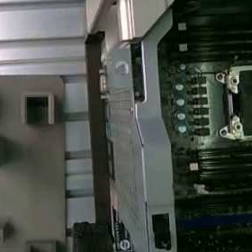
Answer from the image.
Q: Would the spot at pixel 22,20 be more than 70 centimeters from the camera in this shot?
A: No.
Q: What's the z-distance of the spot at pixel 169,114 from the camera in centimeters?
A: 36.8
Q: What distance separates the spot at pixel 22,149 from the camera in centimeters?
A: 35.6
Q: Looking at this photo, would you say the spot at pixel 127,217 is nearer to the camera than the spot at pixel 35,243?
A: Yes.
